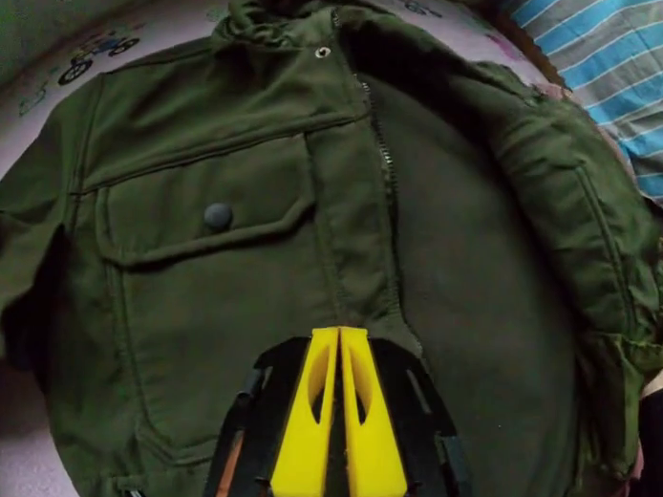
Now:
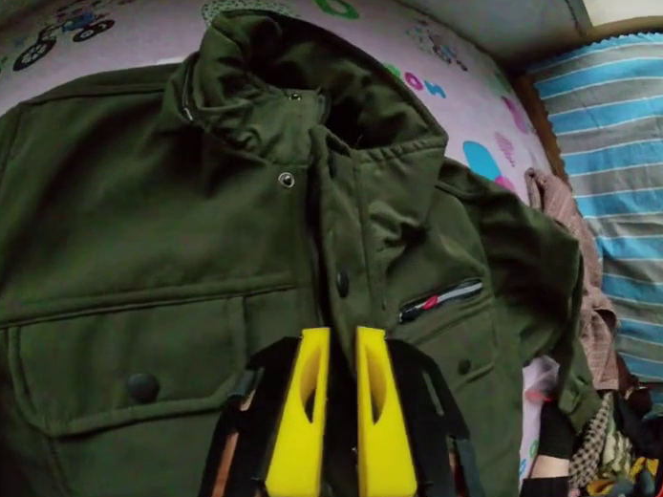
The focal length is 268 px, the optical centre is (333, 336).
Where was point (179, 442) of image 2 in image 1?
[254, 267]
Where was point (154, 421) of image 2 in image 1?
[228, 247]
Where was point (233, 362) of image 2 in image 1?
[299, 186]
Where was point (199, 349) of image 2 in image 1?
[270, 177]
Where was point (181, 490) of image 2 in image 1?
[258, 328]
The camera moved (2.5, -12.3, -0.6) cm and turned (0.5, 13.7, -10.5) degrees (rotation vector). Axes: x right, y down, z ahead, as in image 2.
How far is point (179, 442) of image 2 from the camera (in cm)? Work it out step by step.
Match in image 1: (254, 267)
Lens distortion: too large to triangulate
Depth by eye ~ 15.3 cm
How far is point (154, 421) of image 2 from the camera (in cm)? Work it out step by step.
Match in image 1: (228, 247)
Lens distortion: too large to triangulate
Depth by eye ~ 14.4 cm
